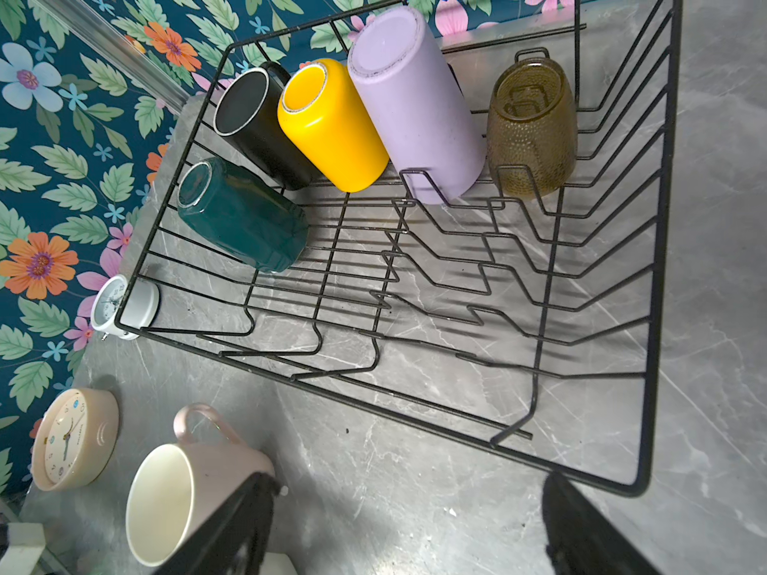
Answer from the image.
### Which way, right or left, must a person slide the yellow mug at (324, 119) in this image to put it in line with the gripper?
right

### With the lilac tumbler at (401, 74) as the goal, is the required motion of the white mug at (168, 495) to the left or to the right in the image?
right

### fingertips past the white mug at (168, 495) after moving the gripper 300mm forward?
yes

